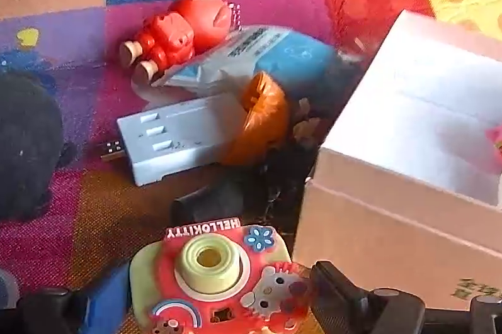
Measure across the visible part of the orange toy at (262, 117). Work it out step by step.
Actual size ≈ 5.0 cm
Opposite edges: (248, 163), (274, 80)
Size in pixels = √((274 - 248)² + (163 - 80)²) = 87 px
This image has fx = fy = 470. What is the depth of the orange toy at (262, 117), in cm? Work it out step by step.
Distance from the camera = focal length · actual size / size in pixels = 470 · 5.0 / 87 = 27.0 cm
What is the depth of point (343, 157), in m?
0.17
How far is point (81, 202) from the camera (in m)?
0.25
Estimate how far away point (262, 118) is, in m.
0.25
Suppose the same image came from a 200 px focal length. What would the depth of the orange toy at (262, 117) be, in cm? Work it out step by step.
Distance from the camera = focal length · actual size / size in pixels = 200 · 5.0 / 87 = 11.5 cm
